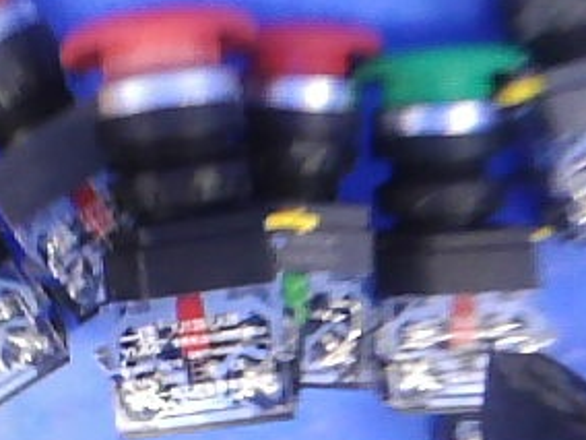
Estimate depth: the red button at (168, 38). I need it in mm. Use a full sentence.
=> The camera sees the red button at (168, 38) at a depth of 187 mm.
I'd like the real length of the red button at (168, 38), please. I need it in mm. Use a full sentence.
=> The physical length of the red button at (168, 38) comes to roughly 37 mm.
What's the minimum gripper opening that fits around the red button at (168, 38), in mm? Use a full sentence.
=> The red button at (168, 38) has a width of 11 mm.
